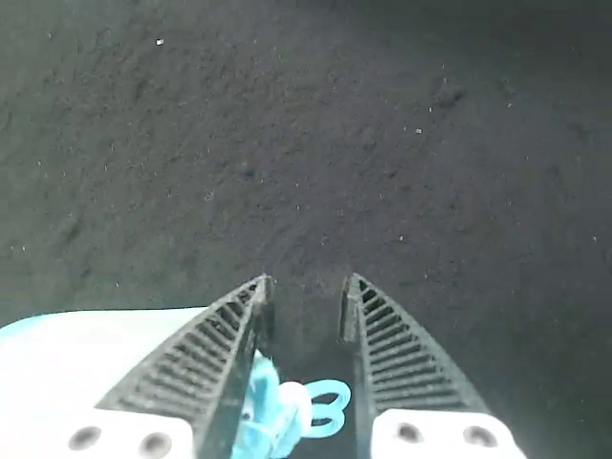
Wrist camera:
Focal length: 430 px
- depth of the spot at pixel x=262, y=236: 32.3 cm
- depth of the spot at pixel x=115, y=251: 33.4 cm
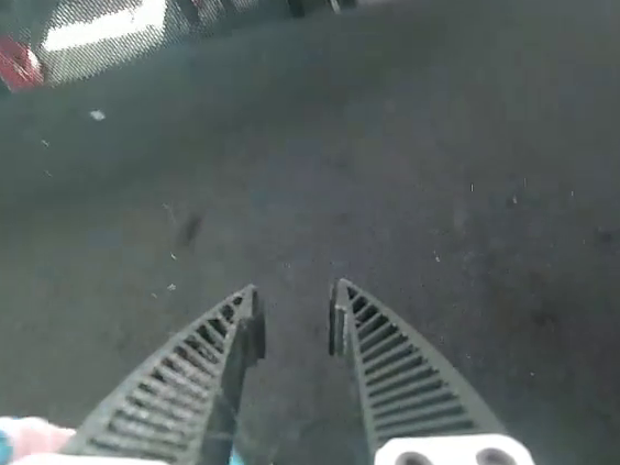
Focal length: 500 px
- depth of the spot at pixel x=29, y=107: 43.6 cm
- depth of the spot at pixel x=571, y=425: 18.7 cm
